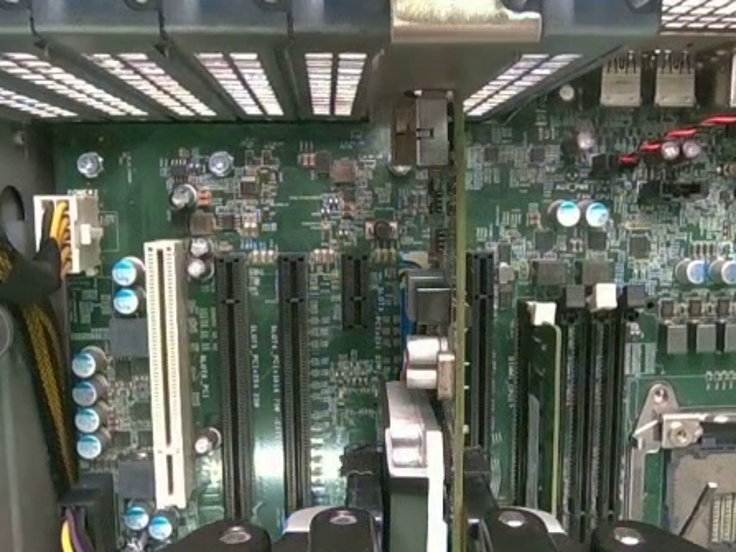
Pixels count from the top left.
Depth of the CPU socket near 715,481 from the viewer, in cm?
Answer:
23.0 centimetres.
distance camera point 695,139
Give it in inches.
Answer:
8.6 inches.
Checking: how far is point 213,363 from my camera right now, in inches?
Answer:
8.5 inches.
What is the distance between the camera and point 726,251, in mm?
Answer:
225 millimetres.
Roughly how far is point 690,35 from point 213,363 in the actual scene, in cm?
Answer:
17.7 centimetres.
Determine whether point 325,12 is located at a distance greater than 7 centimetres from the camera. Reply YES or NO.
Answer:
YES.
